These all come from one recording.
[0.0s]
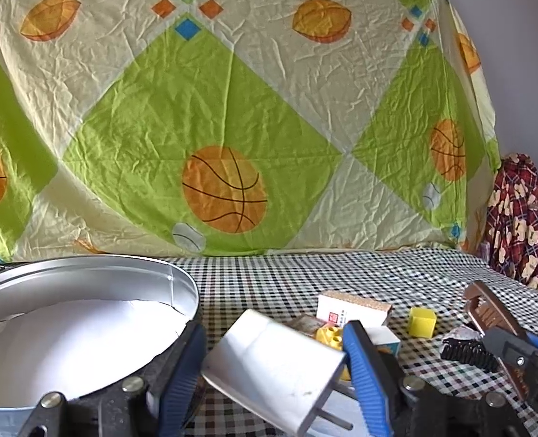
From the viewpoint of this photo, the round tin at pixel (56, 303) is 29 cm away.
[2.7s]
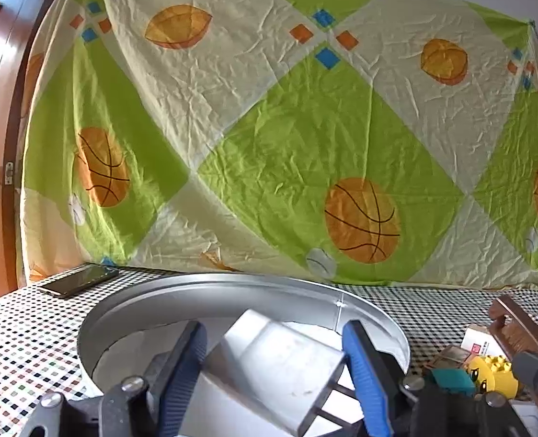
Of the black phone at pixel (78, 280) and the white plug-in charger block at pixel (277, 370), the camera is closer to the white plug-in charger block.
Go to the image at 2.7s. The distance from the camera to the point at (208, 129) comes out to 51 cm.
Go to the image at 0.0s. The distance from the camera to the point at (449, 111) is 62 cm.
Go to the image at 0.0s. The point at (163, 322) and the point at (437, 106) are 74 cm apart.
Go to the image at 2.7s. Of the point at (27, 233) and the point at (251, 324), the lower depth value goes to the point at (251, 324).
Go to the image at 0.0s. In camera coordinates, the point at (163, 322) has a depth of 28 cm.
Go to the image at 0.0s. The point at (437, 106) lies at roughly 61 cm from the camera.
